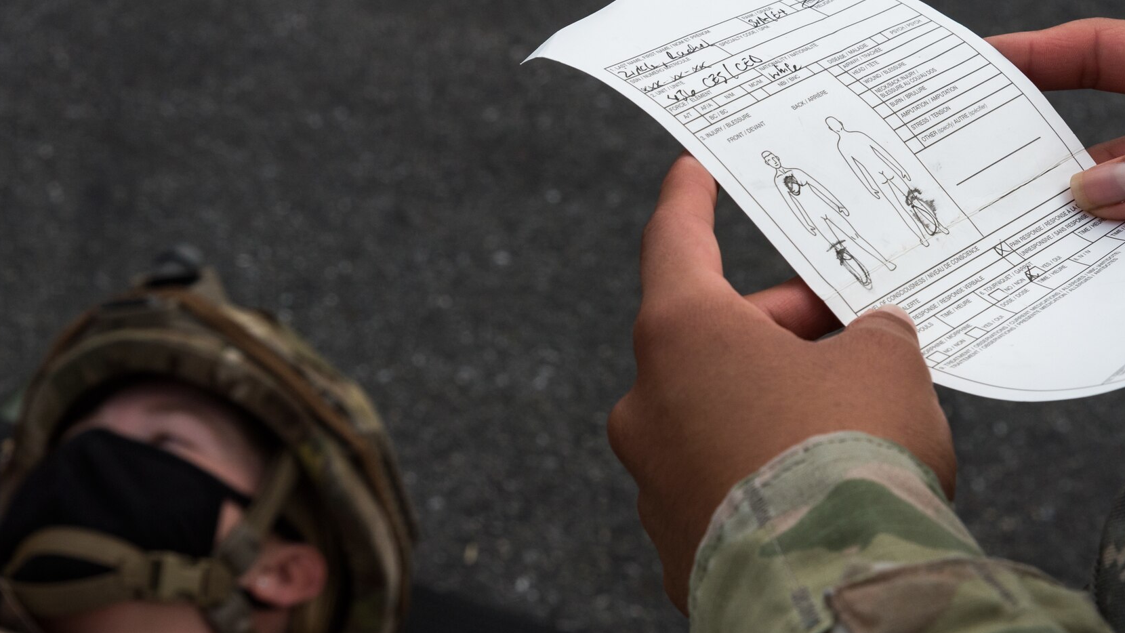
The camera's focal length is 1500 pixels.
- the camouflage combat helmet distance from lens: 33.8 inches
